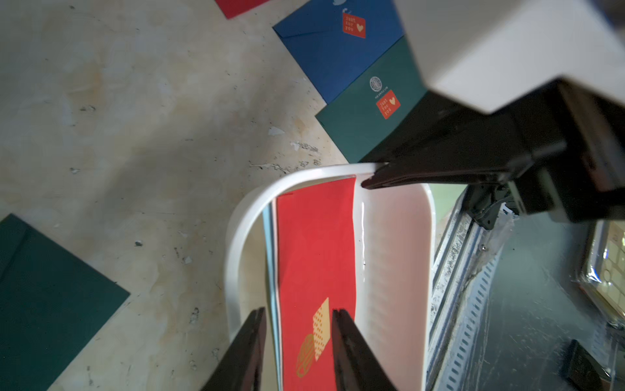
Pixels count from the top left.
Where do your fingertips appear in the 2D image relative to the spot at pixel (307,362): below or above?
Above.
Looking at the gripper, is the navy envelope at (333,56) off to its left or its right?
Right.
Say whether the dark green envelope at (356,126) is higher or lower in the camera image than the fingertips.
Higher.
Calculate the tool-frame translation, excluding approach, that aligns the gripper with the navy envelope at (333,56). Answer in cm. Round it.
Right 4 cm, up 11 cm.
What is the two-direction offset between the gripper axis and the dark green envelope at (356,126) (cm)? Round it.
Right 7 cm, up 3 cm.
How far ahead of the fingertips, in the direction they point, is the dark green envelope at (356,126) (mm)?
About 247 mm.
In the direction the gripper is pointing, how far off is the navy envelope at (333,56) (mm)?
About 284 mm.
